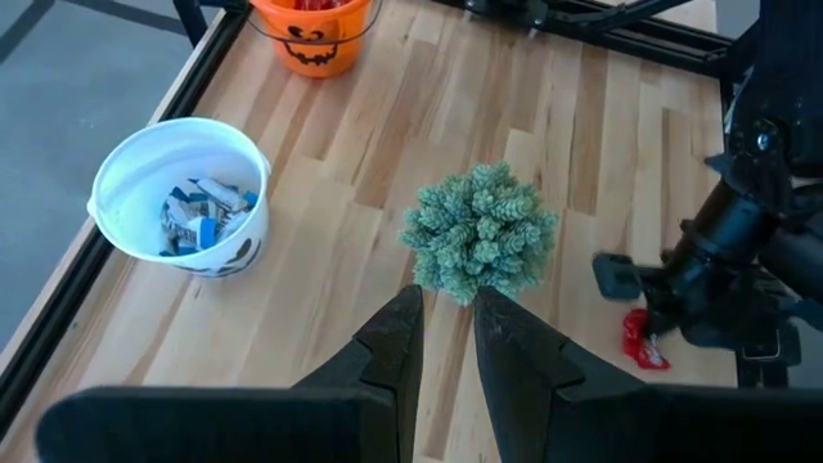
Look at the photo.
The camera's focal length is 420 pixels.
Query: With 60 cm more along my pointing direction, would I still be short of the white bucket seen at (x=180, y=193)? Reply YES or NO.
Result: NO.
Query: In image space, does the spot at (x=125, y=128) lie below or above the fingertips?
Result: The spot at (x=125, y=128) appears above the fingertips in the picture.
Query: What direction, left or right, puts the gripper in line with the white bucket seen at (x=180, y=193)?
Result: The white bucket seen at (x=180, y=193)? left.
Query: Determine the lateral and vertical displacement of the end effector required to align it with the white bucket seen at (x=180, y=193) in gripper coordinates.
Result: Go 26.5 cm to the left and 5.6 cm down.
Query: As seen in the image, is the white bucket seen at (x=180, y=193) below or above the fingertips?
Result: In the image, the white bucket seen at (x=180, y=193) is above the fingertips.
